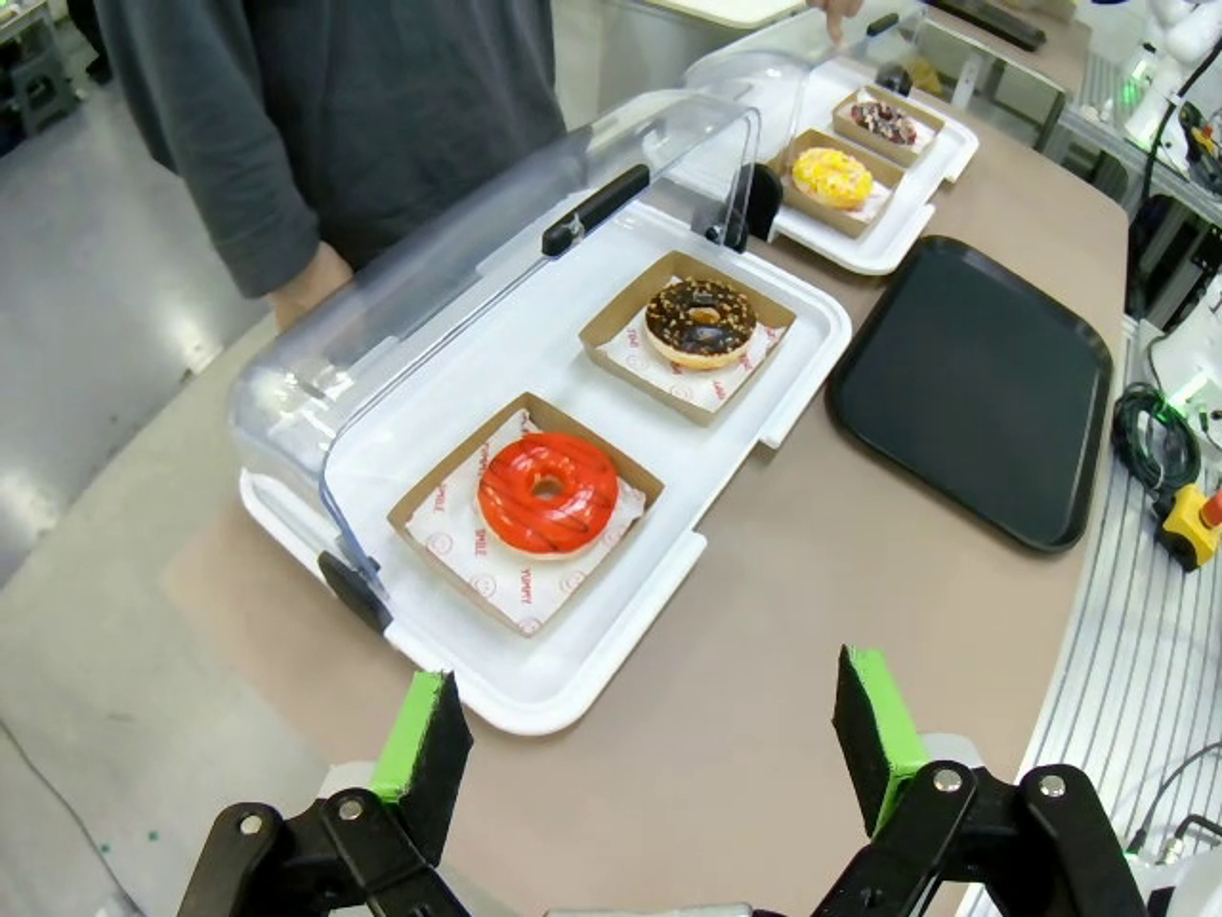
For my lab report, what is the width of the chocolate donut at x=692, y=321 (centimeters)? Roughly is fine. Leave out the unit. 9
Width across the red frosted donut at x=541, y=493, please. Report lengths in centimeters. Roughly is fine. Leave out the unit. 9
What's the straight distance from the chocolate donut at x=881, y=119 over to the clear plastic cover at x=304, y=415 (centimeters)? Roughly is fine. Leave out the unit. 81
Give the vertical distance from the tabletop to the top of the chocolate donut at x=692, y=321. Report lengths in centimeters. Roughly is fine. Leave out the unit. 3
